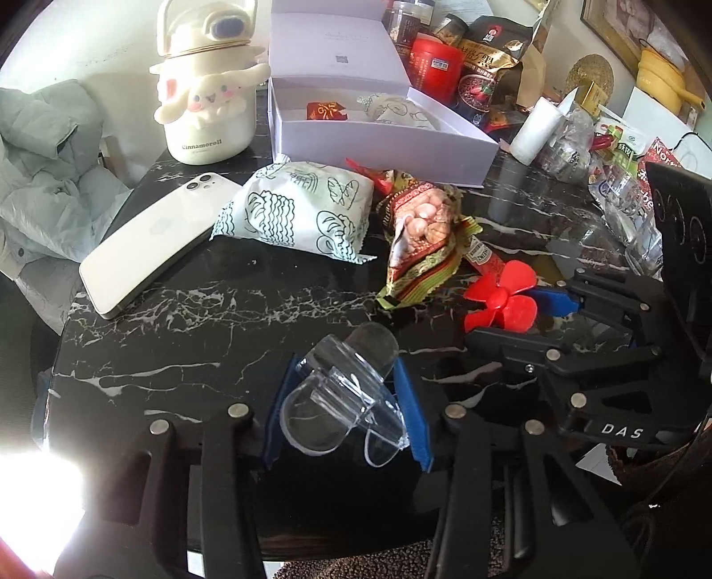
Tell me how far it is between the spot at (433, 269) and the spot at (456, 265). I need it in metres. Return JSON.
Answer:
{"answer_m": 0.016}
Does the spot at (131, 239) lie farther from the camera than the spot at (127, 363)? Return JSON.
Answer:
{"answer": true}
How far does the camera sit from the spot at (456, 265), in metres? Return JSON.
Answer:
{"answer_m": 0.144}
What's the camera depth reading for the spot at (574, 372), in metres? Return JSON.
Answer:
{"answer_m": 0.080}
Estimate the camera's range to the spot at (433, 269). I need it in metres. Return JSON.
Answer:
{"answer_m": 0.141}
What distance is the spot at (480, 399) from the camera at, in metres? Return JSON.
Answer:
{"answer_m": 0.129}
camera to the spot at (208, 131) distance pls
I need it in metres. Return JSON.
Answer:
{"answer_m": 0.187}
